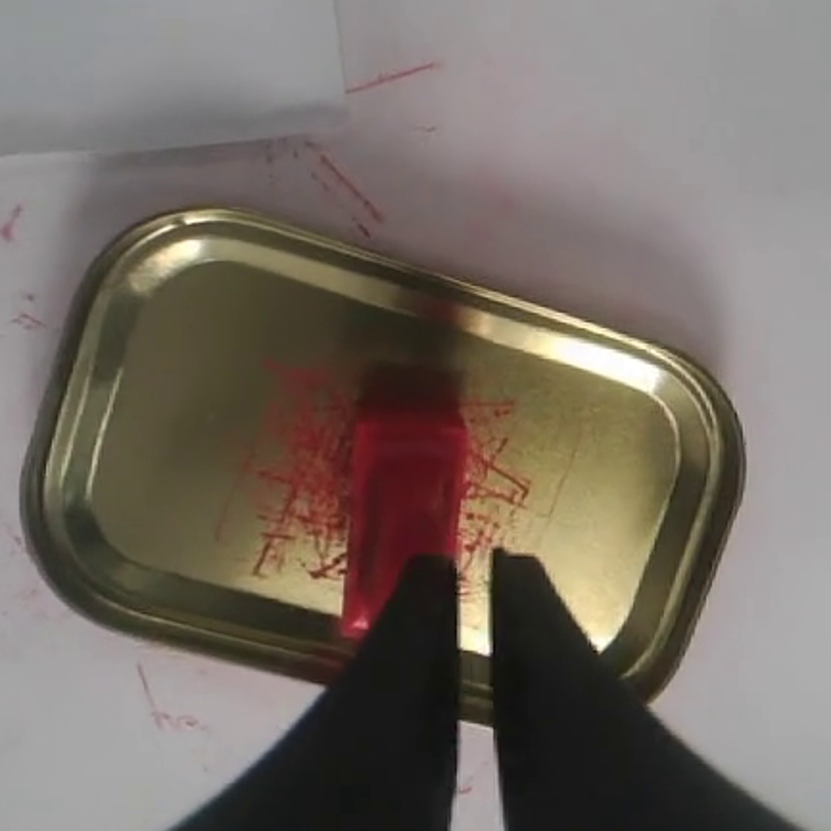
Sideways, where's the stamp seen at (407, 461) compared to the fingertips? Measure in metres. 0.011 m to the left, more or less.
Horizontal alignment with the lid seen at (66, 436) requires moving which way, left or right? For the lid seen at (66, 436), it's left.
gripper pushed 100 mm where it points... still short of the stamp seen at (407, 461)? no
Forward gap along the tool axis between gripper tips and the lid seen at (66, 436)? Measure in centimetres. About 6.1 cm, forward only.
